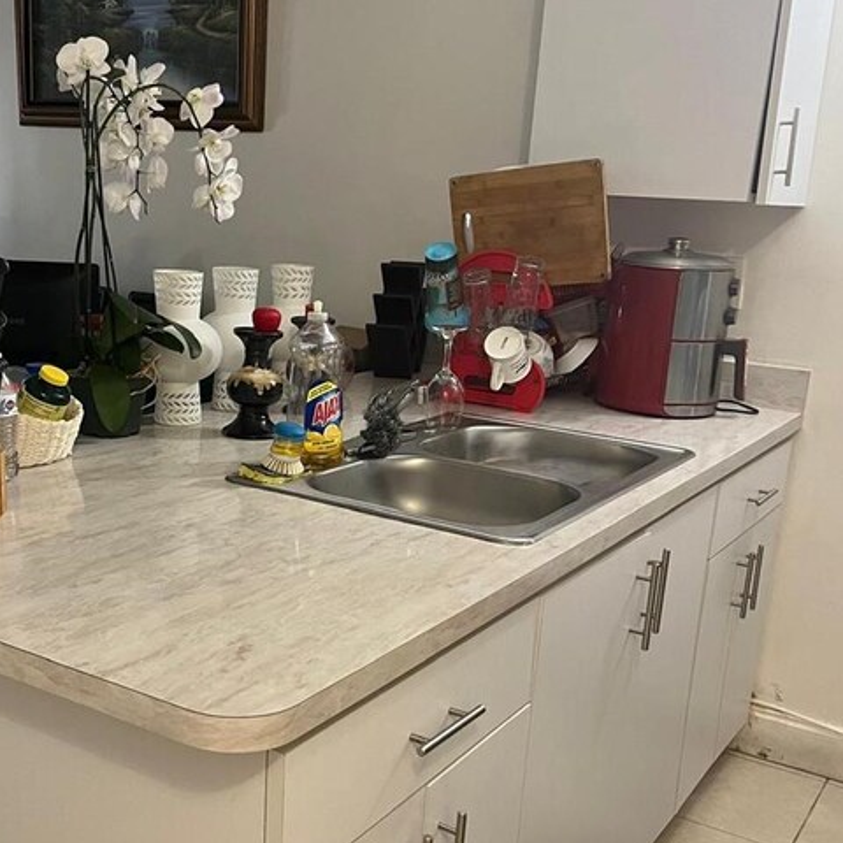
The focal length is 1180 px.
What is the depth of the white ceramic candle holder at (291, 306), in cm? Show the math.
Edge pixels: (285, 263), (285, 361)
Physical size ≈ 19.7 cm
Size in pixels = 361 − 263 = 98 px
Depth = focal length × physical size / size in pixels = 1180 × 19.7 / 98 = 237.2 cm
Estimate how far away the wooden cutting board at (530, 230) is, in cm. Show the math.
Edge pixels: (451, 221), (609, 221)
Physical size ≈ 31.3 cm
Size in pixels = 609 − 451 = 158 px
Depth = focal length × physical size / size in pixels = 1180 × 31.3 / 158 = 233.8 cm
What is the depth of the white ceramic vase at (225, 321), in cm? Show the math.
Edge pixels: (236, 265), (219, 411)
Physical size ≈ 28.1 cm
Size in pixels = √((236 − 219)² + (411 − 265)²) = 147 px
Depth = focal length × physical size / size in pixels = 1180 × 28.1 / 147 = 225.6 cm
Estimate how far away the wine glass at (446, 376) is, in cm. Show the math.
Edge pixels: (444, 327), (447, 425)
Physical size ≈ 18.5 cm
Size in pixels = √((447 − 444)² + (425 − 327)²) = 98 px
Depth = focal length × physical size / size in pixels = 1180 × 18.5 / 98 = 222.8 cm
